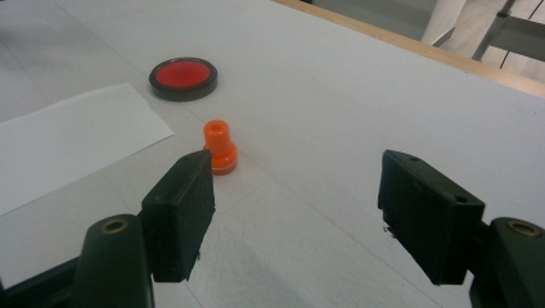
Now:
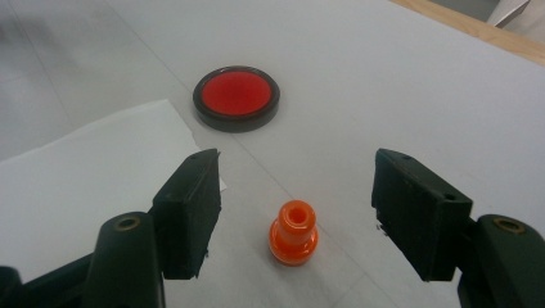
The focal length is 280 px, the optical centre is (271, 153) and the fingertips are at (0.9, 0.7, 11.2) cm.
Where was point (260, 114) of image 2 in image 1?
[201, 86]
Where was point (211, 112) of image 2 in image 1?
[162, 86]
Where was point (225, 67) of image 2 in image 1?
[174, 58]
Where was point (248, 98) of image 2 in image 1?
[192, 76]
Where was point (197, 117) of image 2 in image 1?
[152, 93]
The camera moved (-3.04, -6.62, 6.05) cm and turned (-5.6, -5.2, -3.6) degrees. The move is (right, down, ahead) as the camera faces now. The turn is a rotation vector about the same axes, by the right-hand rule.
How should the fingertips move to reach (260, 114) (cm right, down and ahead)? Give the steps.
In image 1: (201, 86)
Lens distortion: small
Without the rotation = (201, 86) rotated by (5.6, 5.2, 3.6) degrees = (231, 54)
Shift in y = 54 - 114 = -60 px
Pixels from centre = 54 - 153 = -99 px
Depth = (focal length * move down - pixels from centre * move ahead) / shift = (280 * (-6.62) - (-99) * 6.05) / (-60) = (-1853.6 - (-598.95)) / (-60) = -1254.65 / (-60) = 20.9 cm
Right of the camera = (x - centre x) * depth / focal length = (260 - 271) * 20.9 / 280 = -0.8 cm
Down from the camera = (y - centre y) * depth / focal length = (114 - 153) * 20.9 / 280 = -2.9 cm
Offset = (right, down, depth) - fingertips = (-0.8, -2.9, 20.9) - (0.9, 0.7, 11.2) = (-1.7, -3.6, 9.7) cm
Would closing now pinch that exact spot? no
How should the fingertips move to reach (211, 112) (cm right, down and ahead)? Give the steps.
In image 1: (162, 86)
Lens distortion: small
Without the rotation = (162, 86) rotated by (5.6, 5.2, 3.6) degrees = (193, 53)
Shift in y = 53 - 112 = -59 px
Pixels from centre = 53 - 153 = -100 px
Depth = (focal length * move down - pixels from centre * move ahead) / shift = (280 * (-6.62) - (-100) * 6.05) / (-59) = (-1853.6 - (-605)) / (-59) = -1248.6 / (-59) = 21.2 cm
Right of the camera = (x - centre x) * depth / focal length = (211 - 271) * 21.2 / 280 = -4.5 cm
Down from the camera = (y - centre y) * depth / focal length = (112 - 153) * 21.2 / 280 = -3.1 cm
Offset = (right, down, depth) - fingertips = (-4.5, -3.1, 21.2) - (0.9, 0.7, 11.2) = (-5.4, -3.8, 10.0) cm
Would closing now pinch that exact spot? no
